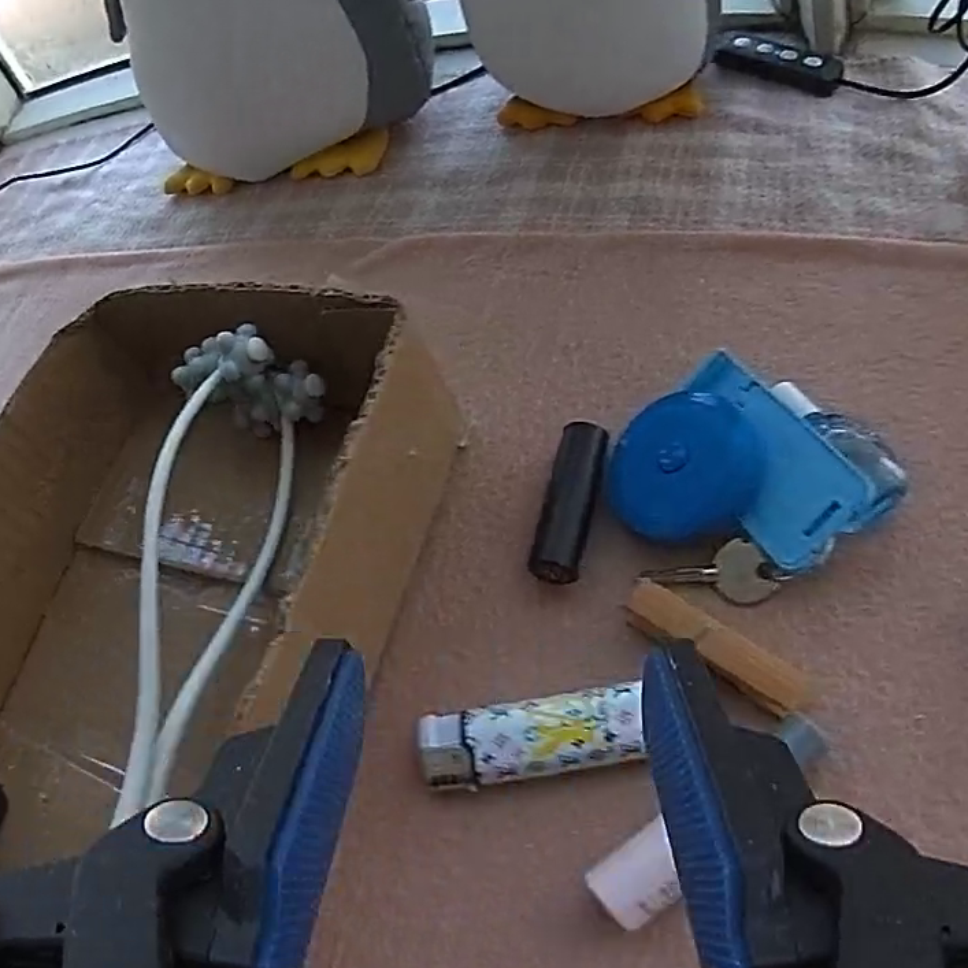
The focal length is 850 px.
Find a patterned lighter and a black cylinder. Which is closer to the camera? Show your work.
Patterned lighter: pixel (540, 727), depth ~ 22.8 cm
Black cylinder: pixel (567, 500), depth ~ 26.4 cm
Depths: 22.8 < 26.4
Answer: patterned lighter
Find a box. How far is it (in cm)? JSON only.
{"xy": [389, 479], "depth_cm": 25.1}
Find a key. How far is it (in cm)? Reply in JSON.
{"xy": [738, 583], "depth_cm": 24.5}
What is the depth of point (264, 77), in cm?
39.7
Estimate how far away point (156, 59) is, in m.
0.403
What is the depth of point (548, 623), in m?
0.257
